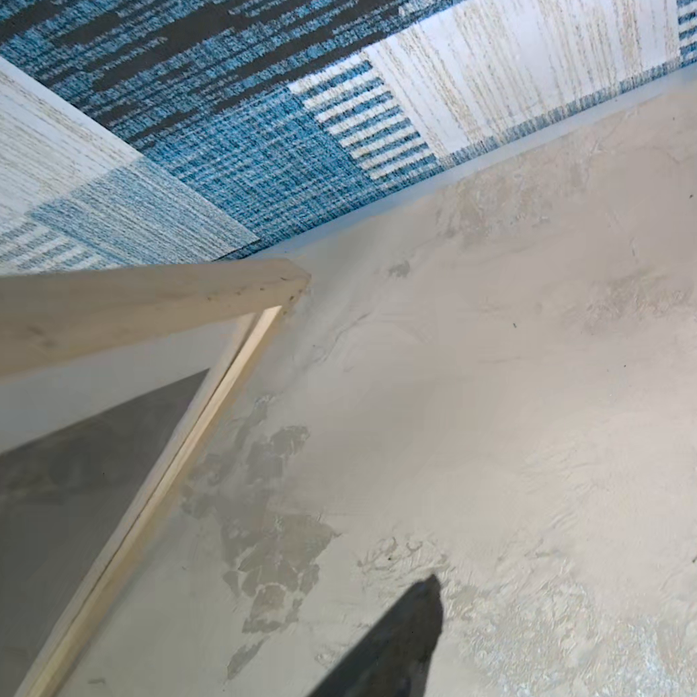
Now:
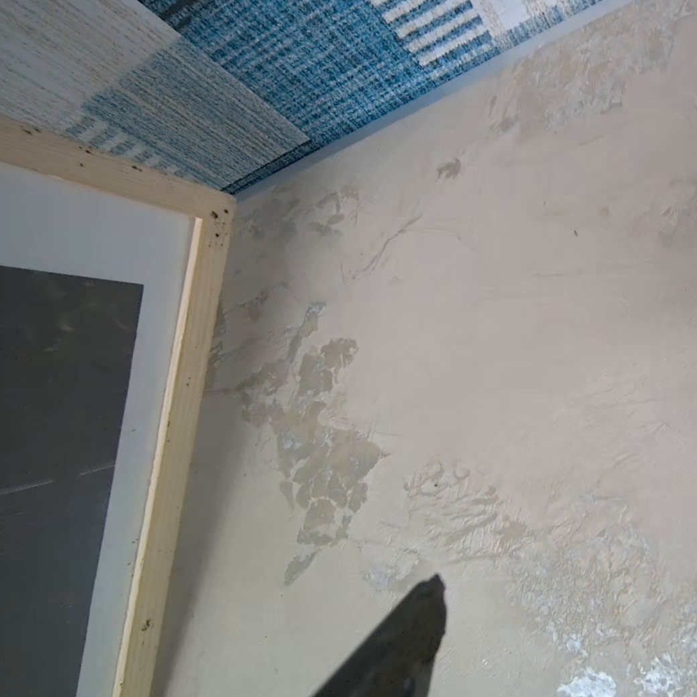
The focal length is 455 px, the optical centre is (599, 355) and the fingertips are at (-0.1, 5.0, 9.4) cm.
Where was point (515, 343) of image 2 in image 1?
[463, 422]
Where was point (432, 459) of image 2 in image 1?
[385, 534]
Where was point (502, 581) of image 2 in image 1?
[455, 643]
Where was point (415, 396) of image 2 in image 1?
[367, 477]
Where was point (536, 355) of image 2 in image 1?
[482, 432]
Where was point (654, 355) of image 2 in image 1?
[584, 426]
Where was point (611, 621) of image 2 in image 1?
[556, 665]
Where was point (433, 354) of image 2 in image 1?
[386, 436]
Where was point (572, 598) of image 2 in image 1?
[521, 649]
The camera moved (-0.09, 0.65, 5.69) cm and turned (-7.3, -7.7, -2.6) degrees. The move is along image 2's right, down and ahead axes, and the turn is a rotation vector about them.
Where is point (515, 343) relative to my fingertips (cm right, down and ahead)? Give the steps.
Same point in image 1: (463, 422)
Lens distortion: small, but non-square pixels can throw off triangulation
Depth: about 31.0 cm
Right of the camera = (x - centre x) * depth / focal length = (515 - 599) * 31.0 / 455 = -5.7 cm
Down from the camera = (y - centre y) * depth / focal length = (343 - 355) * 31.0 / 455 = -0.8 cm
From the fingertips = (right, down, depth) - fingertips = (-5.7, -0.8, 31.0) - (-0.1, 5.0, 9.4) = (-5.6, -5.8, 21.6) cm
Between the fingers? no
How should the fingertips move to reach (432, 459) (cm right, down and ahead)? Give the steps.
Same point in image 1: (385, 534)
Lens distortion: small
Corrected for the turn = (385, 534) rotated by (7.3, 7.7, 2.6) degrees = (456, 455)
Disparity in x = 456 - 432 = 24 px
Pixels from centre = 456 - 599 = -143 px
Depth = (focal length * move right - pixels from centre * move ahead) / disparity = (455 * (-0.09) - (-143) * 5.69) / 24 = (-40.95 - (-813.67)) / 24 = 772.72 / 24 = 32.2 cm
Right of the camera: about -11.8 cm
Down from the camera: about 6.9 cm
From the fingertips = (right, down, depth) - fingertips = (-11.8, 6.9, 32.2) - (-0.1, 5.0, 9.4) = (-11.7, 1.9, 22.8) cm
Between the fingers? no
